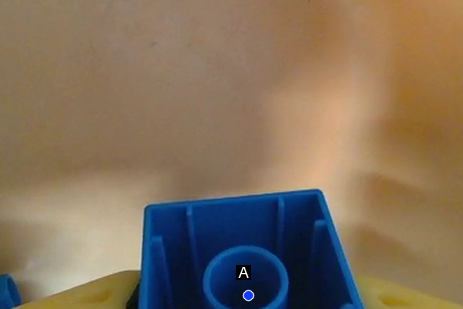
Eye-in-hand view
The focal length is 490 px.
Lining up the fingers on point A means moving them 0.0 cm to the right and 0.4 cm up.
